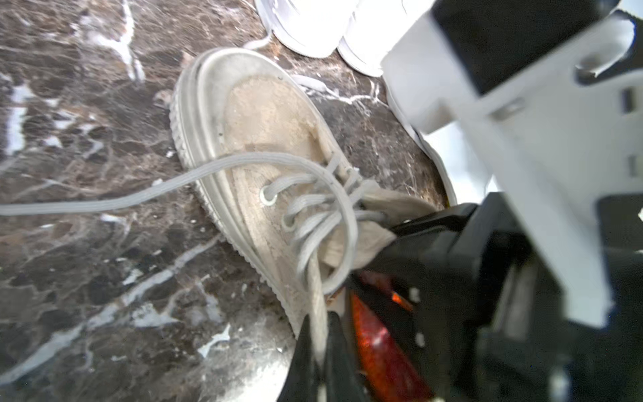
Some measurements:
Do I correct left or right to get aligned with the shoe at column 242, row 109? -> left
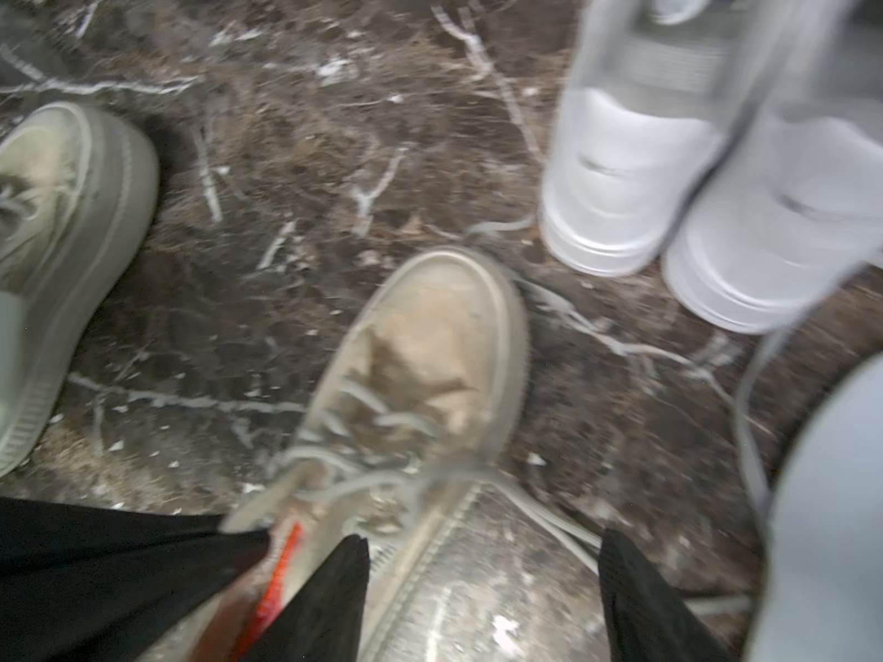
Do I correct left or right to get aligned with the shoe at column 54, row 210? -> left
